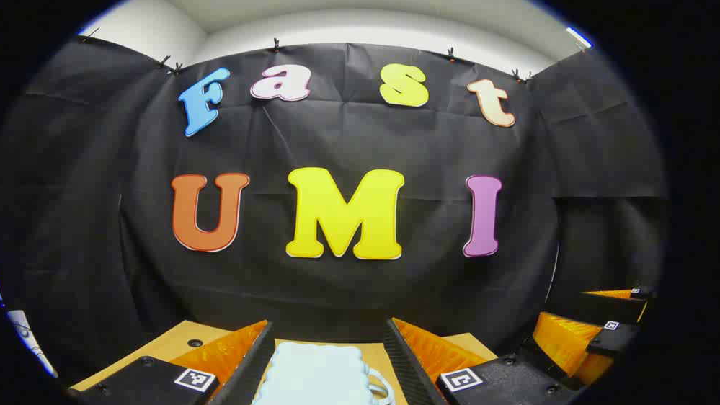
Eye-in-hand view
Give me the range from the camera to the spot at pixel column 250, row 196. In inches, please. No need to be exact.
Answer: 23in
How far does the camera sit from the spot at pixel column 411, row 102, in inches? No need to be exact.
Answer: 26in
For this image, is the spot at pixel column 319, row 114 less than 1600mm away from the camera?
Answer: yes
